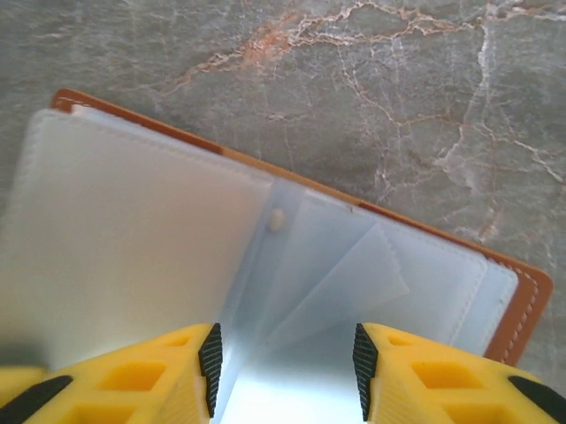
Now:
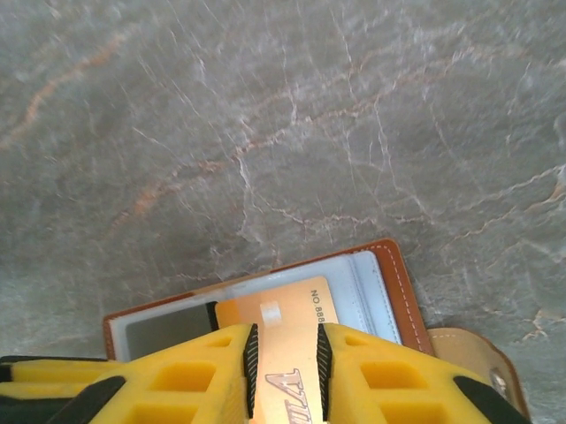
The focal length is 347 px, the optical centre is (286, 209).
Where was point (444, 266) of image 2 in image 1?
out of view
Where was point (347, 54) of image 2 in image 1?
out of view
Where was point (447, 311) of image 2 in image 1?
out of view
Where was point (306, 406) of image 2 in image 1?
out of view
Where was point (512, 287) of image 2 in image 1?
out of view
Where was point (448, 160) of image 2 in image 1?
out of view
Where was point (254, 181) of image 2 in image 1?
[499, 81]
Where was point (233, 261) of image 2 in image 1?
[413, 206]
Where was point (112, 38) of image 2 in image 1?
out of view
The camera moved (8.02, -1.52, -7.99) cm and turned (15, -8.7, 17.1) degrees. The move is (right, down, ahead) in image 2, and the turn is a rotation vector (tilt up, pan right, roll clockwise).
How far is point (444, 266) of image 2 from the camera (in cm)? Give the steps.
Same point in image 1: out of view, so can't triangulate
Estimated depth ≈ 14.5 cm
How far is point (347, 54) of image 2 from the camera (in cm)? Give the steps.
Same point in image 1: out of view, so can't triangulate
Estimated depth ≈ 16.6 cm
